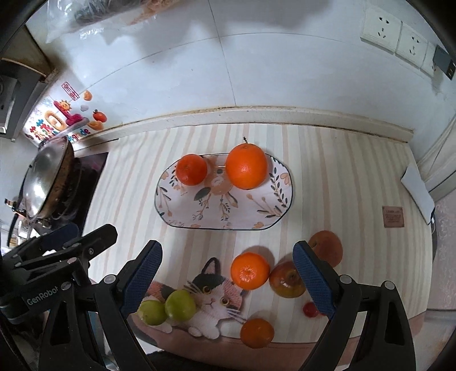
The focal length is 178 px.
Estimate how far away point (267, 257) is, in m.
0.30
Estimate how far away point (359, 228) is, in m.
0.28
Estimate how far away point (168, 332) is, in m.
0.27
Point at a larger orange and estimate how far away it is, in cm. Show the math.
Position in the image: (247, 167)
Opposite edges: (230, 150), (263, 182)
Size in the image = √((263 - 230)² + (182 - 150)²) = 46 px
Physical size ≈ 8.0 cm
Depth = focal length · physical size / size in the image = 178 · 8.0 / 46 = 31.0 cm
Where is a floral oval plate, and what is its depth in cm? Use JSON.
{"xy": [242, 211], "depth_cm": 33.2}
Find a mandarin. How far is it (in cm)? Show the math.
Position in the image: (191, 170)
Opposite edges: (175, 169), (207, 169)
Size in the image = 207 - 175 = 32 px
Physical size ≈ 6.4 cm
Depth = focal length · physical size / size in the image = 178 · 6.4 / 32 = 35.6 cm
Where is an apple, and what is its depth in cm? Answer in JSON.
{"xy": [286, 282], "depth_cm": 22.6}
